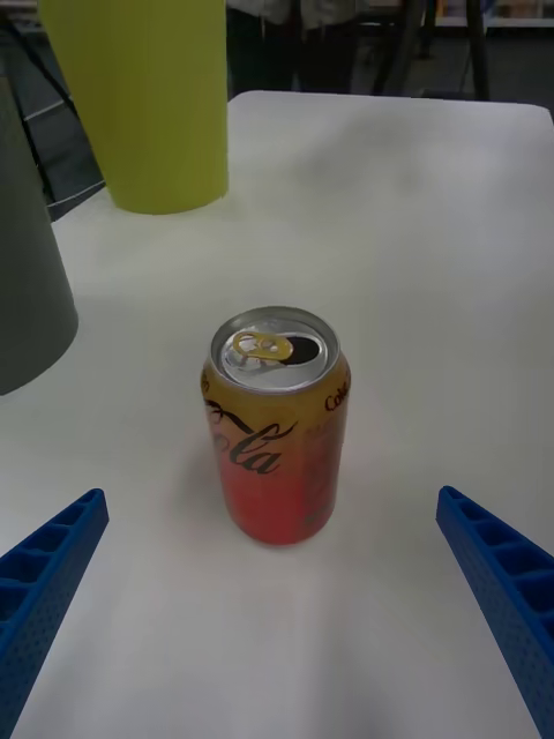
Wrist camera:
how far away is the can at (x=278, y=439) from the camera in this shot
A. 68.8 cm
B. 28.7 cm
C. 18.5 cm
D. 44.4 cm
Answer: C
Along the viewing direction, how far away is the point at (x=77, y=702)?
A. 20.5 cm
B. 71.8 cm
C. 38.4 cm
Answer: A
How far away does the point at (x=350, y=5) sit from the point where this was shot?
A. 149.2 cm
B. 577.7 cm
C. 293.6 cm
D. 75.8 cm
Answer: A
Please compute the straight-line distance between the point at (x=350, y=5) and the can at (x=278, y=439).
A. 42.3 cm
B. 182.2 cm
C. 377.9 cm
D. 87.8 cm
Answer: B
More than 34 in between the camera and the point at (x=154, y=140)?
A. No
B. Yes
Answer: A
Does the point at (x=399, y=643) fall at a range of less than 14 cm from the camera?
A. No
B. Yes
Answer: A
